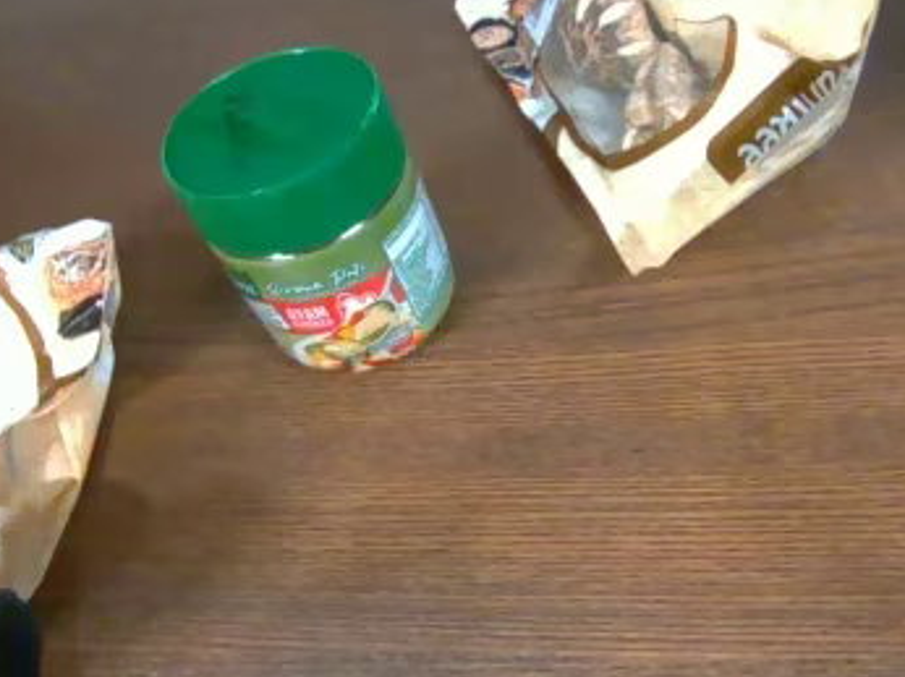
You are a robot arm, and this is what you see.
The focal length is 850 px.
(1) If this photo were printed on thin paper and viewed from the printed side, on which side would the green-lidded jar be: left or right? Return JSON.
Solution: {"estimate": "left"}
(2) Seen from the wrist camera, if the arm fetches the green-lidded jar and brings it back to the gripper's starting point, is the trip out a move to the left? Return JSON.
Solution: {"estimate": "yes"}
